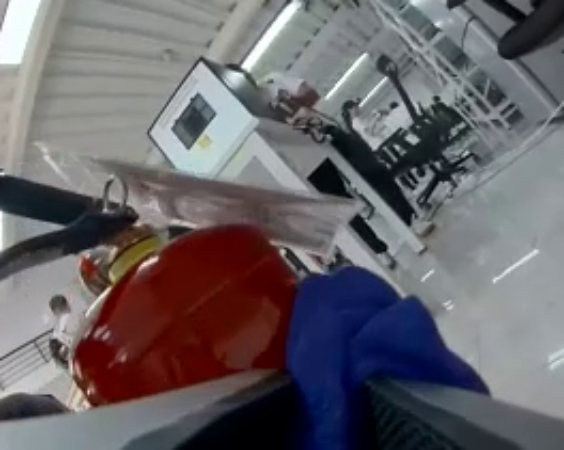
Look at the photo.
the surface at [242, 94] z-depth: 4.0 ft
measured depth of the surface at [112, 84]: 9.6 ft
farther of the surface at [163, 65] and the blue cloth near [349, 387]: the surface at [163, 65]
